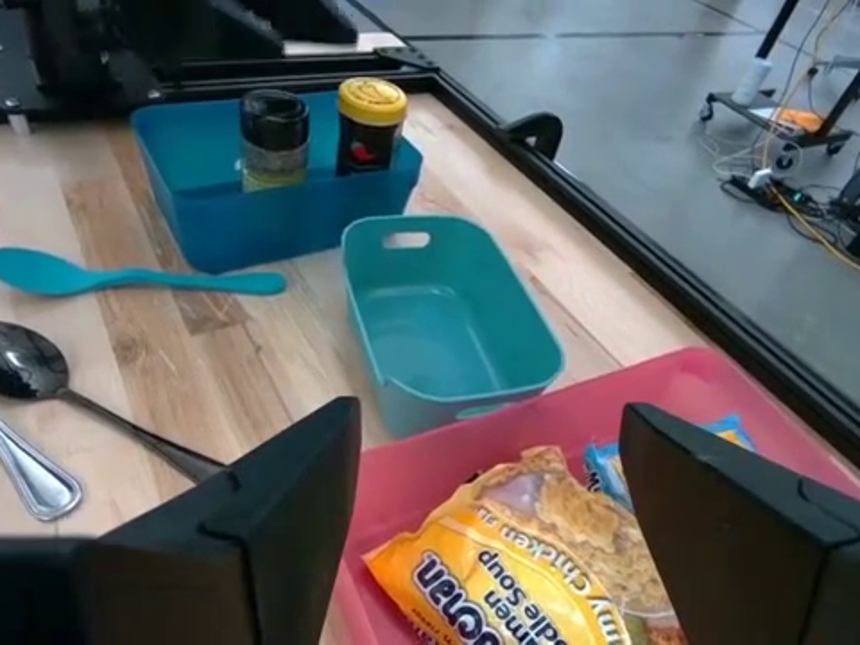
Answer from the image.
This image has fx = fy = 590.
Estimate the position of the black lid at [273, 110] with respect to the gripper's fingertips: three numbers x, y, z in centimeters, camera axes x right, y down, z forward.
(-11.7, -15.7, 26.4)

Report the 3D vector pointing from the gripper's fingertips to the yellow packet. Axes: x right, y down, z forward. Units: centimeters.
(2.6, 8.8, 14.4)

